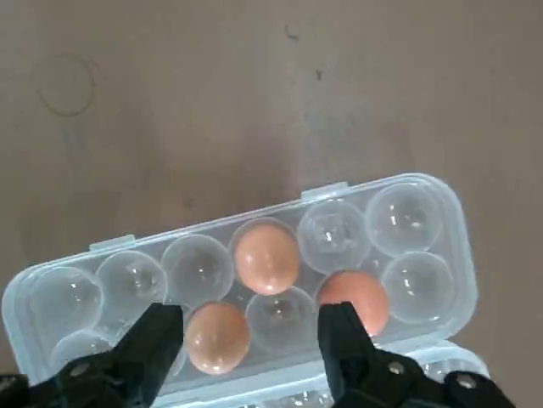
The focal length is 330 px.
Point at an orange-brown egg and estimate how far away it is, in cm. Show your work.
Location: (266, 255)
Edges: (266, 224), (266, 294)
Span in the image = 294 - 224 = 70 px
Physical span: about 4.4 cm
Depth = focal length * physical span / span in the image = 330 * 4.4 / 70 = 20.7 cm
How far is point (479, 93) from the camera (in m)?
0.24
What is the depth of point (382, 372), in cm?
9.0
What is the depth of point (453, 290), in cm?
22.0
